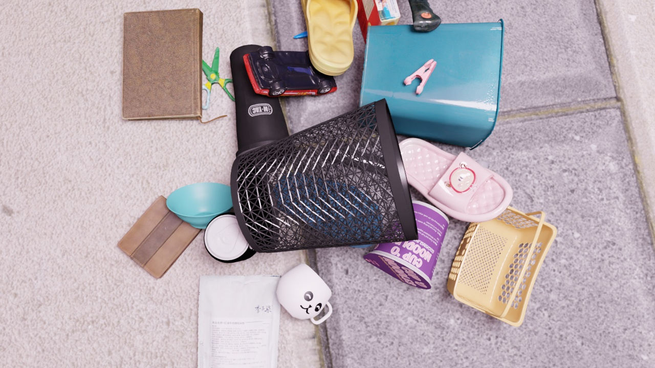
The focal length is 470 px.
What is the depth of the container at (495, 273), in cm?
79.8
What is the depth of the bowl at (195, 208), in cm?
83.0
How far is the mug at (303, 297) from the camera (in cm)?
82.0
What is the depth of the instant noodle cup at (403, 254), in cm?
83.4
